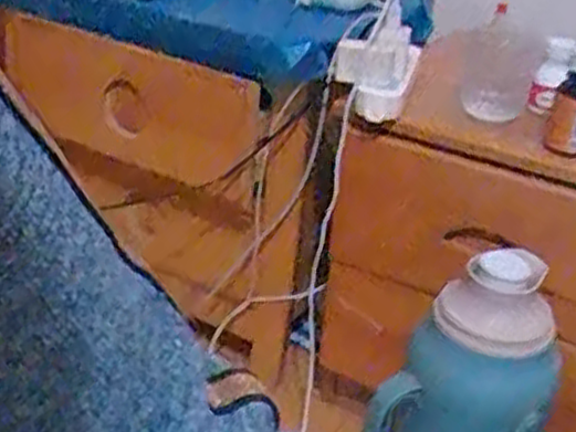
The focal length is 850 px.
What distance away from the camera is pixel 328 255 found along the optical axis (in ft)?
3.39

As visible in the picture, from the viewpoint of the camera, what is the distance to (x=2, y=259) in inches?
9.20

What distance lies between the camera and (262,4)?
1160 mm

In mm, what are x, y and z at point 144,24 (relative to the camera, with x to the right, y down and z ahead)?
(-186, -248, 1108)

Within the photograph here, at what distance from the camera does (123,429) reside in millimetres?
266

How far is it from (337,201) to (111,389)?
29.19 inches

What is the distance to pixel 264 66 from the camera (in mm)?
1014

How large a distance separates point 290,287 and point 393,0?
0.38m

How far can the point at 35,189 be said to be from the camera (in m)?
0.24

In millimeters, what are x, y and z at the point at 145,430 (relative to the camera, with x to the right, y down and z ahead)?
(-46, 69, 273)

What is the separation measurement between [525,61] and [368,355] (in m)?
0.39

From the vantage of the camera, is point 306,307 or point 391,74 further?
point 306,307

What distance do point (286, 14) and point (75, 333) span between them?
0.93 metres

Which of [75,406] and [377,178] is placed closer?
[75,406]

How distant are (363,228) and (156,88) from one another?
345 millimetres

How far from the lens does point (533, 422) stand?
772mm

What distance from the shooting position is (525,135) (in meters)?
0.95

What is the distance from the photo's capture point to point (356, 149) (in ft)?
3.09

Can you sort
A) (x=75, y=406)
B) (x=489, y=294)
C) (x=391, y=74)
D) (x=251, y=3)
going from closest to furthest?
(x=75, y=406), (x=489, y=294), (x=391, y=74), (x=251, y=3)

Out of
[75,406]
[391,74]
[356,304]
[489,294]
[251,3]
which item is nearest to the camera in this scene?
[75,406]

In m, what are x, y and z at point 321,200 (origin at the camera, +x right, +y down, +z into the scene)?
(0.040, -0.018, 1.013)

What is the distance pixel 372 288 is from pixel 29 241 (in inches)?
30.99

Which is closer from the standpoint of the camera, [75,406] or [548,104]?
[75,406]
